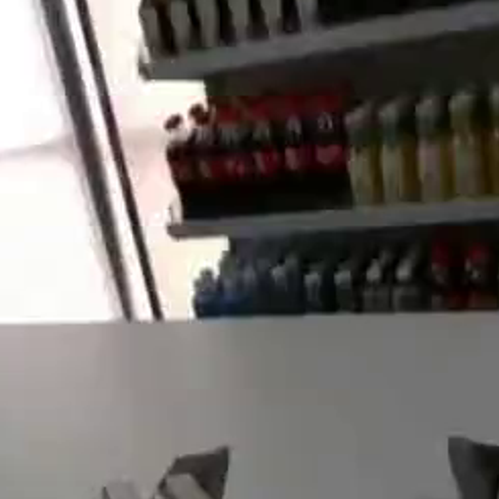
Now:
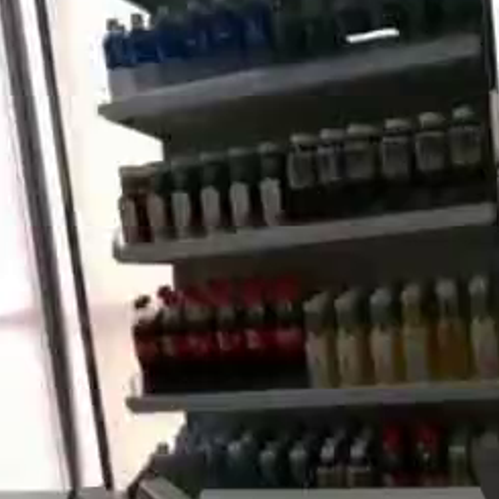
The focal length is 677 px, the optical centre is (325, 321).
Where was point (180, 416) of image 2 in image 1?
[222, 241]
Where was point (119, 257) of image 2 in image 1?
[146, 74]
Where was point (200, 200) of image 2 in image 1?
[227, 2]
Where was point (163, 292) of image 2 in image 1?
[195, 110]
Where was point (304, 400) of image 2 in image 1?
[347, 221]
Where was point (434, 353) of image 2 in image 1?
[486, 167]
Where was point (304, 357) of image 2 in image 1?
[347, 176]
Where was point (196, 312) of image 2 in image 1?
[230, 131]
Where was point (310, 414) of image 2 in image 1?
[355, 235]
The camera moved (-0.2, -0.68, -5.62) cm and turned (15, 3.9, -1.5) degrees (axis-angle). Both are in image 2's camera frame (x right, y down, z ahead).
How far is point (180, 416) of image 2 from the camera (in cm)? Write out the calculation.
In image 1: (222, 241)
Lens distortion: small
Without the rotation = (222, 241) rotated by (-15, -3.9, 1.5) degrees = (173, 416)
Disparity in x = 173 - 180 = -7 px, too small to triangulate
Depth ≈ 229.0 cm
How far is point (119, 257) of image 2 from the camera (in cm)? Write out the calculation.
In image 1: (146, 74)
Lens distortion: small
Without the rotation = (146, 74) rotated by (-15, -3.9, 1.5) degrees = (112, 254)
Disparity in x = 112 - 119 = -7 px, too small to triangulate
Depth ≈ 163.2 cm
